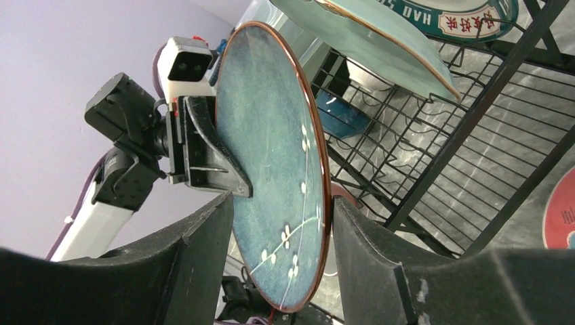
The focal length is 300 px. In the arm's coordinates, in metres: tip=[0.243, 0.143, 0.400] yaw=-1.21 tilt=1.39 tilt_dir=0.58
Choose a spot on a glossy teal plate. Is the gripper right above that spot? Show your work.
Glossy teal plate: pixel (268, 125)
Spot straight below the gripper: (518, 255)
Gap right in the image ≈ -0.043 m
Gap up in the image ≈ 0.070 m
Image right, in the arm's axes = (cos(yaw), sin(yaw)) = (cos(-1.21), sin(-1.21)) = (0.353, -0.936)
Image up, in the arm's axes = (-sin(yaw), cos(yaw)) = (0.936, 0.353)
Move = gap right × image right + gap up × image up = -0.043 × (0.353, -0.936) + 0.070 × (0.936, 0.353) = (0.050, 0.065) m
Target = tip + move = (0.243, 0.143) + (0.050, 0.065) = (0.293, 0.208) m
Distance to move = √(0.050² + 0.065²) = 0.082 m
Lined up (within 0.02 m)? 0.082 ≥ 0.02, so no
